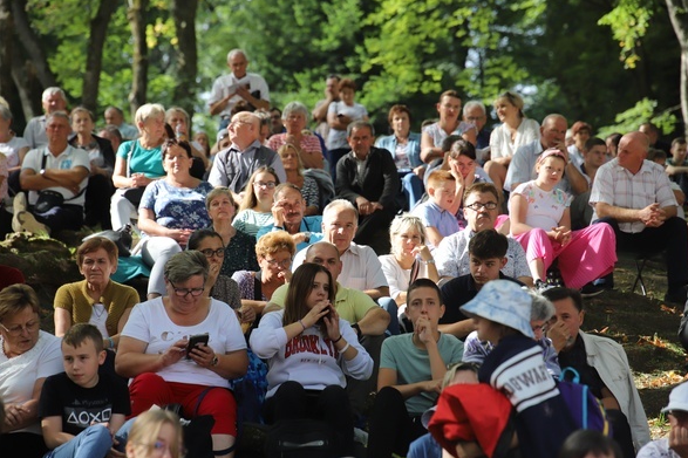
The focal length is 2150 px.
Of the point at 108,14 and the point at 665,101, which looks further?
the point at 665,101

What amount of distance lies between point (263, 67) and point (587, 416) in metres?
42.3

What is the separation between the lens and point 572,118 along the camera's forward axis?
163 feet

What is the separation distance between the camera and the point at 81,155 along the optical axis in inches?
844

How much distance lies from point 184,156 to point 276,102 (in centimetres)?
3020

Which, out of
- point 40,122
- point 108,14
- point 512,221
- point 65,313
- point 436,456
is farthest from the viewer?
point 108,14

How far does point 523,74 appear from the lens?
47.1 m

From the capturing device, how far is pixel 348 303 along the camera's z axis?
1451 centimetres

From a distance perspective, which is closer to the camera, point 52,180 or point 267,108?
point 52,180

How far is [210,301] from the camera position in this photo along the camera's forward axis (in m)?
13.3

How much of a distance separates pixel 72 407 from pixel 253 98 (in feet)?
47.5

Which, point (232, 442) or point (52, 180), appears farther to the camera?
point (52, 180)

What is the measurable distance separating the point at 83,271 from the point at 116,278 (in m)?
3.41

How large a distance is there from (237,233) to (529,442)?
29.2ft

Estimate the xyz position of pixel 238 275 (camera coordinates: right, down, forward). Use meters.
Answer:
(-0.76, 0.34, 15.58)

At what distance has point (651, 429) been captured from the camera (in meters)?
15.1

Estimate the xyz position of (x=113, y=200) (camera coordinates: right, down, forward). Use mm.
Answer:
(-2138, -260, 19911)

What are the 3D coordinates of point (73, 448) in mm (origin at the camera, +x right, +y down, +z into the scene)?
(-1453, 1176, 11534)

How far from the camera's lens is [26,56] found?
135ft

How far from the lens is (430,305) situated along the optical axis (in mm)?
13300

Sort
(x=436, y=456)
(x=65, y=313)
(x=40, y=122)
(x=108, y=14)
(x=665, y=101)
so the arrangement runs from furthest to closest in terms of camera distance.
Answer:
(x=665, y=101) > (x=108, y=14) > (x=40, y=122) > (x=65, y=313) > (x=436, y=456)

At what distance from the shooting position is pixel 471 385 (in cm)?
863

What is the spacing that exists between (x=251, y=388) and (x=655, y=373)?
4.84 meters
